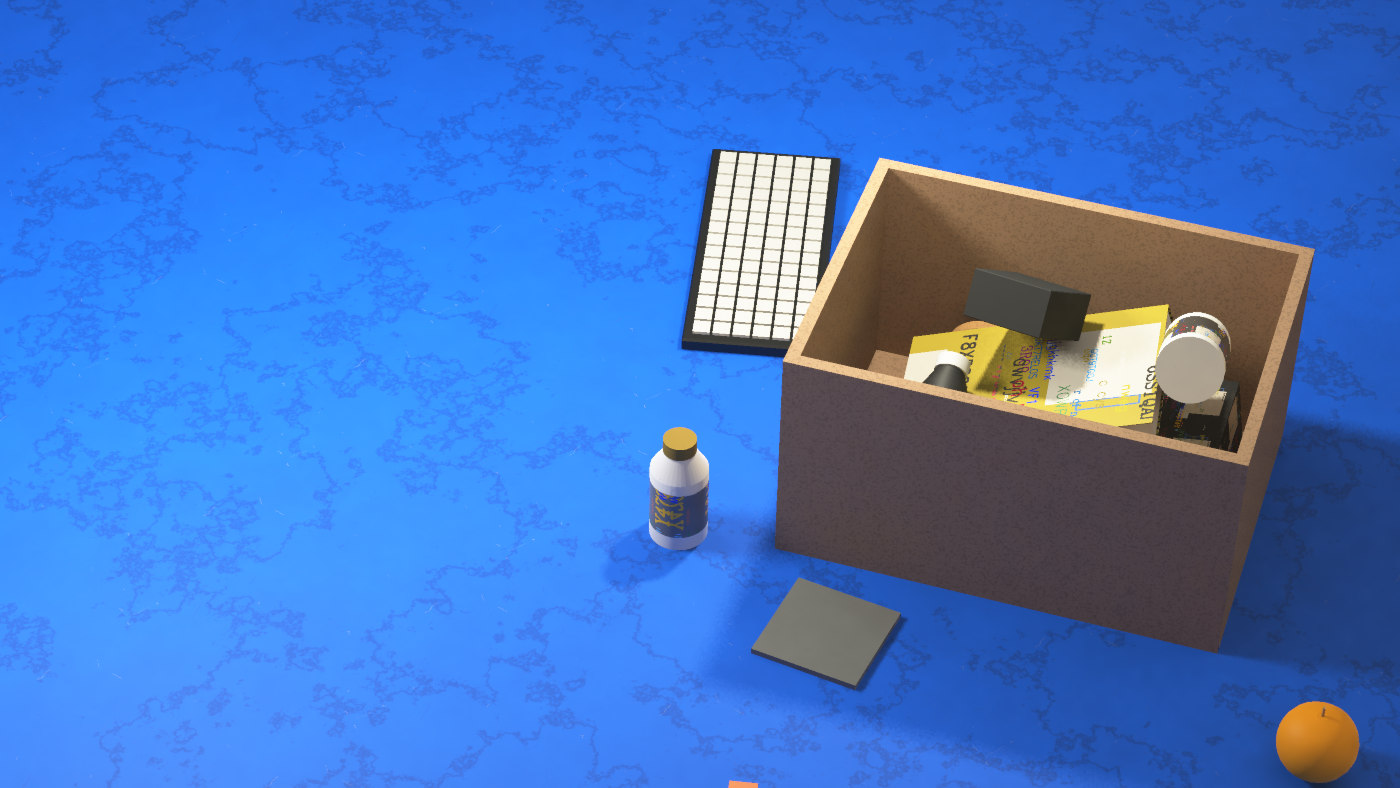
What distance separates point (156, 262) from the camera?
3.340 m

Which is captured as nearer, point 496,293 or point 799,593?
point 799,593

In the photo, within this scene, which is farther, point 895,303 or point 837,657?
point 895,303

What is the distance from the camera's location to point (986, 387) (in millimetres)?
3037

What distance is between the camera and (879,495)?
297.2 centimetres

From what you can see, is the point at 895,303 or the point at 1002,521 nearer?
the point at 1002,521

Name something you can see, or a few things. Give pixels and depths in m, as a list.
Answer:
- bottle (679,492): 3.003 m

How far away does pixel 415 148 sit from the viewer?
3484 mm

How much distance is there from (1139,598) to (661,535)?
0.425m

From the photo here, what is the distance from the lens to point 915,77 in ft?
11.777

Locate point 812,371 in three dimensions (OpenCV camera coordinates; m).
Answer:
(0.095, -0.019, 2.905)

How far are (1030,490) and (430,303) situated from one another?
68.5 cm

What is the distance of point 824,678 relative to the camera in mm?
2932

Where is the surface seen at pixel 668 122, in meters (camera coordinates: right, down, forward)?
(-0.032, -0.279, 3.524)

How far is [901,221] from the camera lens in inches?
123.88

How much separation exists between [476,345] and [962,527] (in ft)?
1.804

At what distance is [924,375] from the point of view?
121.20 inches

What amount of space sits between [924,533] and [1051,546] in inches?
4.46
